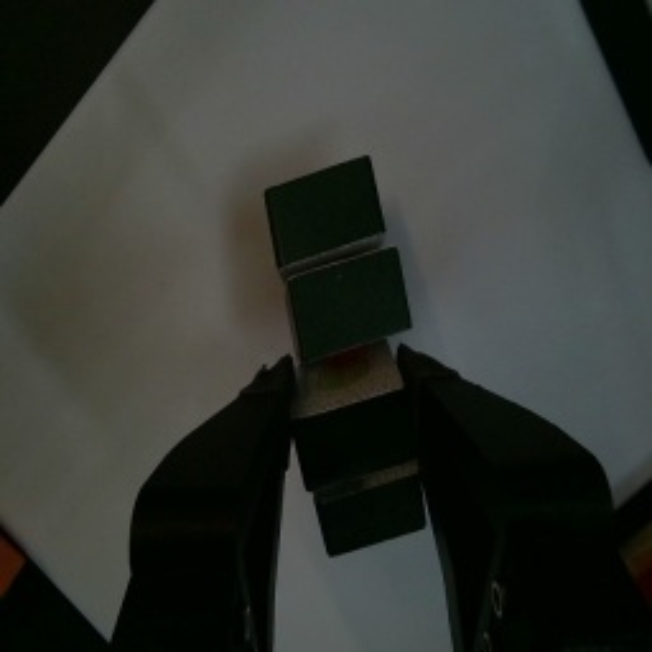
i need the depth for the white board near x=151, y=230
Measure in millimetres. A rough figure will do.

around 161 millimeters

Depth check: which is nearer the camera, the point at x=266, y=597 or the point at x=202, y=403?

the point at x=266, y=597

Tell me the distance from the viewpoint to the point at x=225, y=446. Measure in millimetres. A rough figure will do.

around 86 millimeters

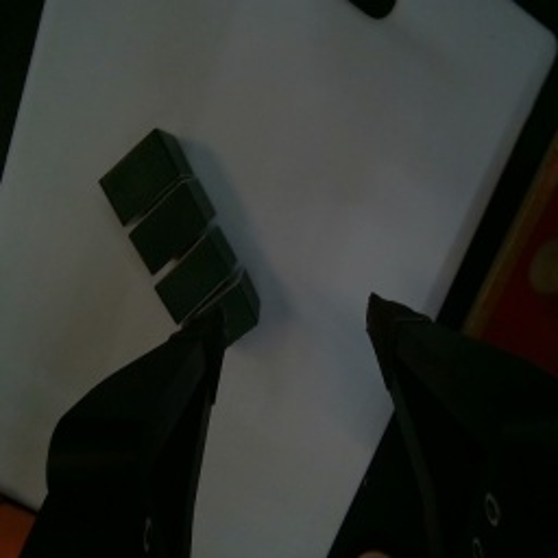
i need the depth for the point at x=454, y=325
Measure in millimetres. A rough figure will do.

around 214 millimeters

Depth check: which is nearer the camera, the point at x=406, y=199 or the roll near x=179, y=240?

the roll near x=179, y=240

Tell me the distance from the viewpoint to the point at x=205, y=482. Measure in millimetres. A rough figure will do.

around 229 millimeters

